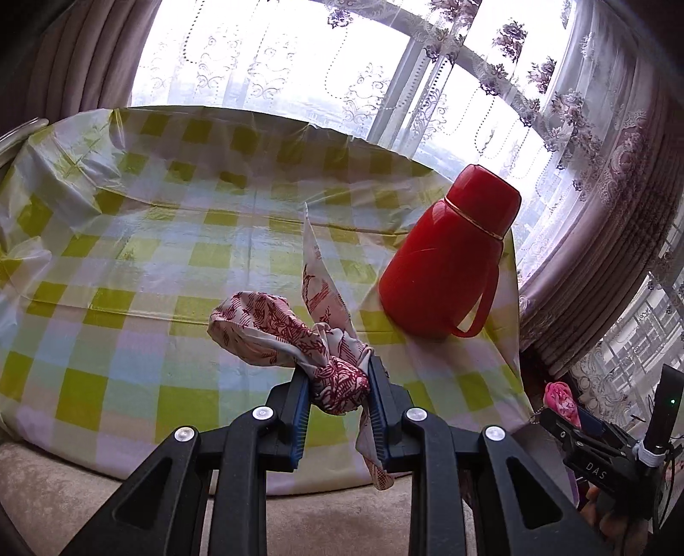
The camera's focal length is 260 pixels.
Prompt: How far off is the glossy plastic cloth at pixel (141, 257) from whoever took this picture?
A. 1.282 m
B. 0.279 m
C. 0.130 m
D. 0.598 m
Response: B

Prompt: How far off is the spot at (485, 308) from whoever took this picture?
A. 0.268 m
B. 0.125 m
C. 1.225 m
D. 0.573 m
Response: A

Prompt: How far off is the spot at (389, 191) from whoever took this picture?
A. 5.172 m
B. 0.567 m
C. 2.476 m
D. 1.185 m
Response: B

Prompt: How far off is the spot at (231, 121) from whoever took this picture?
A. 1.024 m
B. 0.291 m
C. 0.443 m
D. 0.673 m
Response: C

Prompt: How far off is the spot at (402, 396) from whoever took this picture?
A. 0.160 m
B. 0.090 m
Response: B

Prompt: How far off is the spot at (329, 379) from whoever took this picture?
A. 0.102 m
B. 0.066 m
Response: A

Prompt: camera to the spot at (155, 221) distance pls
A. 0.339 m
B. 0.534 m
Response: A

